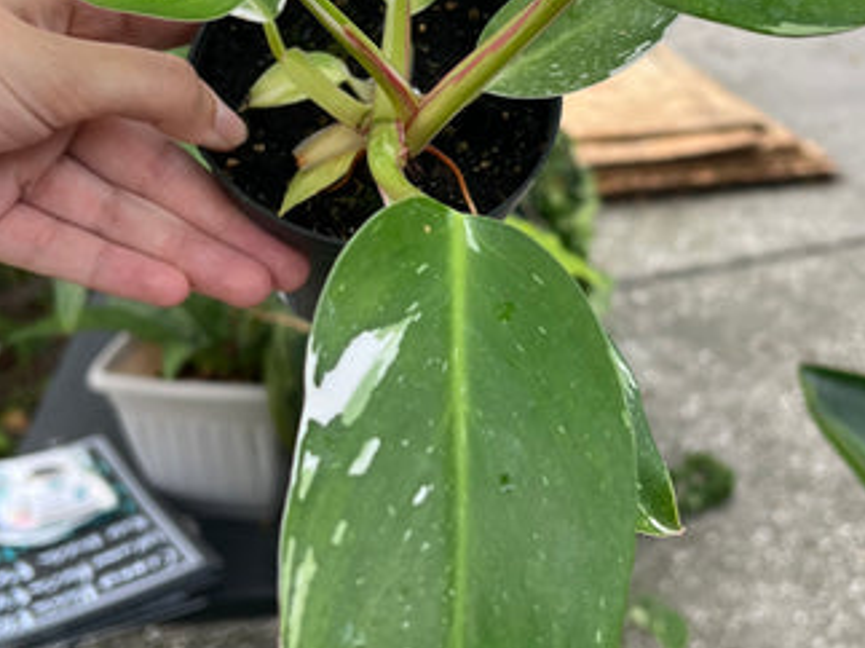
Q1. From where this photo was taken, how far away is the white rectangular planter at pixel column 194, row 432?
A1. The camera is 5.5 ft from the white rectangular planter at pixel column 194, row 432.

